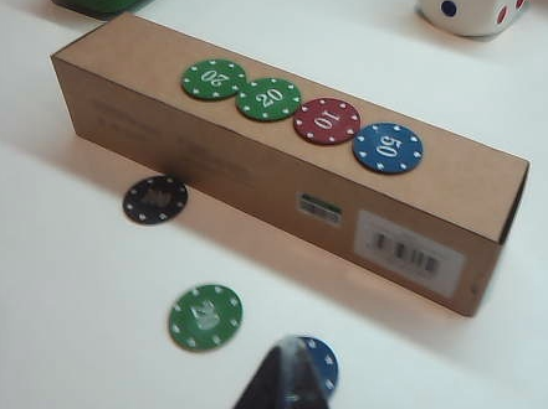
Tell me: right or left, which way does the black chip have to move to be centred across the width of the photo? Right.
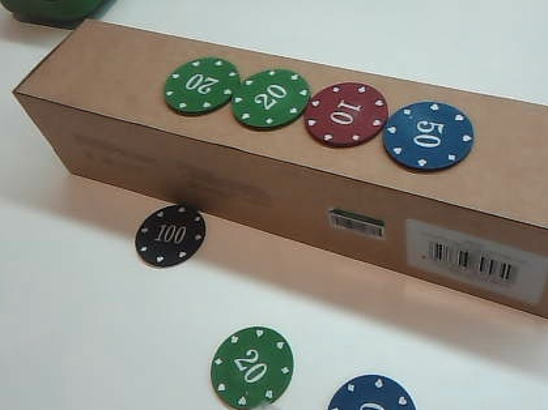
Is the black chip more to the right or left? Left.
